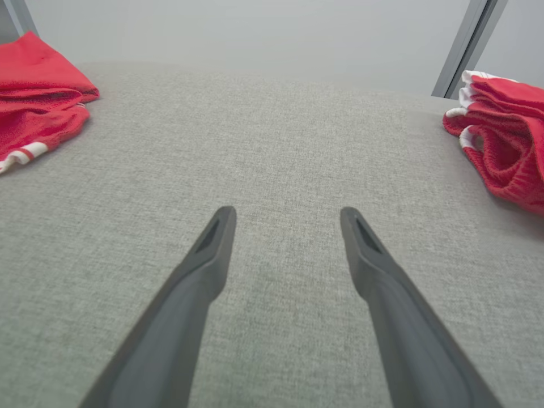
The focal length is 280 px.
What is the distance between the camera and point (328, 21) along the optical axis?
0.533m

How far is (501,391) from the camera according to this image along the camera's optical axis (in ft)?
0.342

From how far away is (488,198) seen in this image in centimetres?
17.5

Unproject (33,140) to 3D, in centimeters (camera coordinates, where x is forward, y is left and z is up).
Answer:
(20.5, 17.0, 4.6)

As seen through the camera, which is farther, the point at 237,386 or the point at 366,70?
the point at 366,70

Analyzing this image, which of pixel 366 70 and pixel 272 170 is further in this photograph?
pixel 366 70

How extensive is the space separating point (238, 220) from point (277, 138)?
9.0cm

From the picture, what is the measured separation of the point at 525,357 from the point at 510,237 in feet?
0.233

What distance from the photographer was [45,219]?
6.51 inches

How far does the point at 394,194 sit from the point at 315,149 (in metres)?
0.069

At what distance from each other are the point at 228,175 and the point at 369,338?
129 millimetres

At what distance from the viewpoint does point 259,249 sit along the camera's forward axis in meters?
0.150

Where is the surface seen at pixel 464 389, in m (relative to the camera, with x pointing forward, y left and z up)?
(0.047, -0.035, -0.034)

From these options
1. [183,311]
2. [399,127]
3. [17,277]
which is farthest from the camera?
[399,127]

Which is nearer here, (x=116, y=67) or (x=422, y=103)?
(x=422, y=103)

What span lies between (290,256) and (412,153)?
13.9 centimetres

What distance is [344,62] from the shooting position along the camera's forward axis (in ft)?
1.893

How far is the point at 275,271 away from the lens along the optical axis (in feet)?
0.464

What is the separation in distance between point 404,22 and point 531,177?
0.501 metres

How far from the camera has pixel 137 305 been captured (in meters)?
0.131

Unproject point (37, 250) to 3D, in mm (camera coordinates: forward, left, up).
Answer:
(151, 122, -24)

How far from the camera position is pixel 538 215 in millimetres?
162

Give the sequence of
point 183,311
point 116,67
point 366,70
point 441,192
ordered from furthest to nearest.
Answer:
1. point 366,70
2. point 116,67
3. point 441,192
4. point 183,311
